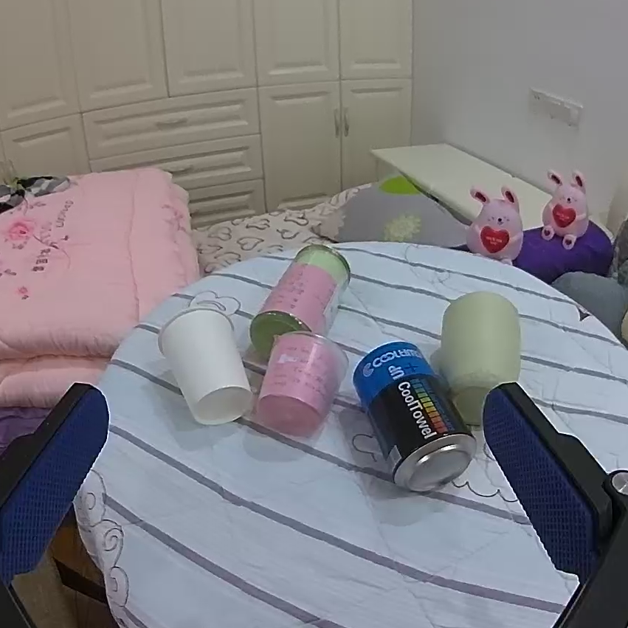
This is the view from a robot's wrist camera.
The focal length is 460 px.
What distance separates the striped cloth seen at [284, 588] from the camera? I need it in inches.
The range from the camera to the striped cloth seen at [284, 588] is 9.1 in.
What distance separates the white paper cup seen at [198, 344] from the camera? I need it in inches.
The range from the camera to the white paper cup seen at [198, 344] is 14.5 in.
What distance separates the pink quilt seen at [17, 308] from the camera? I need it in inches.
The range from the camera to the pink quilt seen at [17, 308] is 30.8 in.
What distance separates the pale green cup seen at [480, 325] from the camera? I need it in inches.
The range from the camera to the pale green cup seen at [480, 325] is 14.3 in.
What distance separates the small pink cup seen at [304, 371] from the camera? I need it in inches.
The range from the camera to the small pink cup seen at [304, 371] is 13.7 in.
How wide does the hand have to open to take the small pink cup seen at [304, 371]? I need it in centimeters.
The true width of the small pink cup seen at [304, 371] is 5.8 cm.
